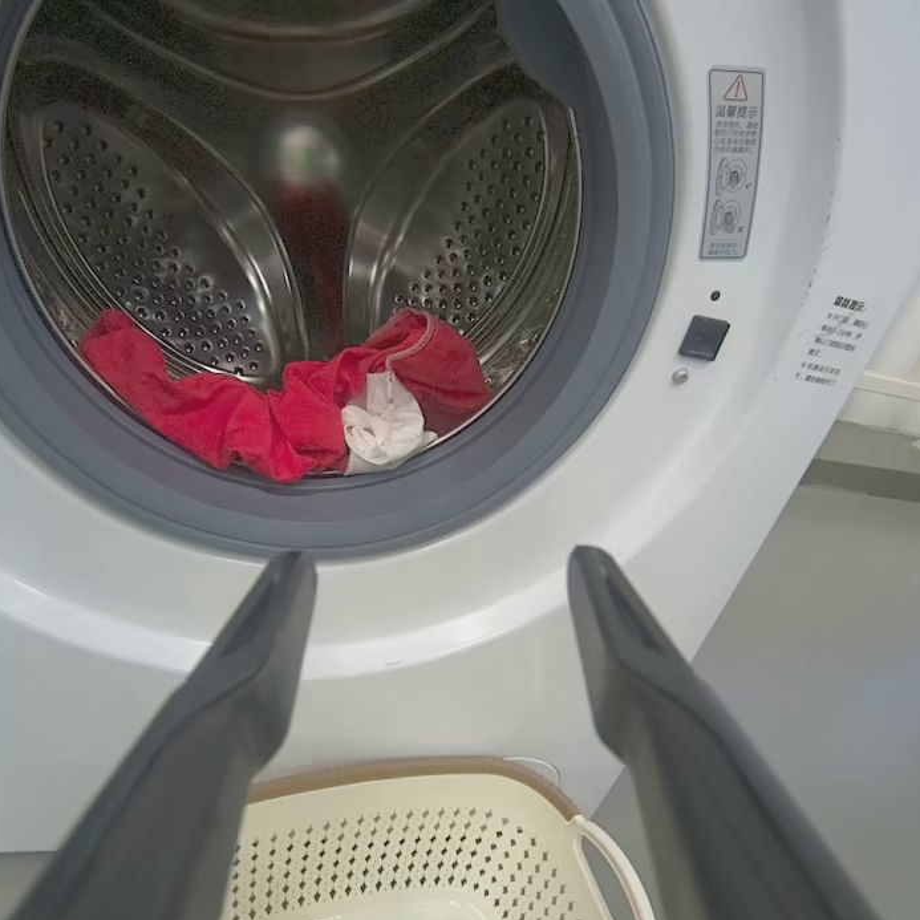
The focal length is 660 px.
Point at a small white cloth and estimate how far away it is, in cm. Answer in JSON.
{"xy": [389, 433], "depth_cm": 39.7}
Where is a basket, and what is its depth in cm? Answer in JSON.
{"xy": [413, 858], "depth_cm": 47.0}
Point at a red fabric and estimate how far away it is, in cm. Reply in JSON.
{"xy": [271, 429], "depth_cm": 37.9}
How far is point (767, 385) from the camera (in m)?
0.326
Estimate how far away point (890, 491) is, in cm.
126.0
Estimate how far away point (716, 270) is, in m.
0.304
